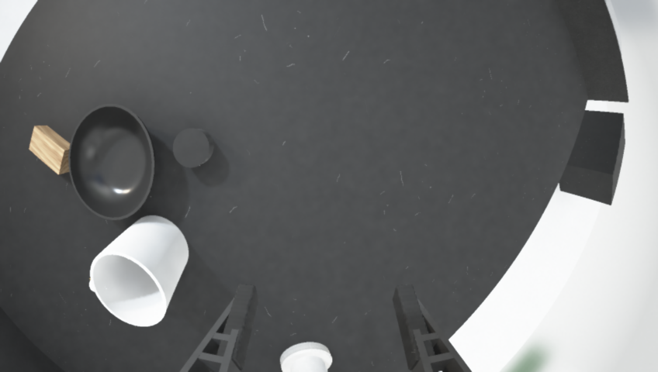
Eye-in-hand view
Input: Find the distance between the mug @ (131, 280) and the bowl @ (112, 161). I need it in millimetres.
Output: Around 148 millimetres
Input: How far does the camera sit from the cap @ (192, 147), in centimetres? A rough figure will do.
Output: Around 23 centimetres
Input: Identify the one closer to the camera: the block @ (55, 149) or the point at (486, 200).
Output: The block @ (55, 149)
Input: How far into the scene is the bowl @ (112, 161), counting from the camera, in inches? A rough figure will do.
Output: Around 9 inches
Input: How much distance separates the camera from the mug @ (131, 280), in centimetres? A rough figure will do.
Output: Around 22 centimetres
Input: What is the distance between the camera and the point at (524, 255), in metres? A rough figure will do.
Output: Around 1.62 metres
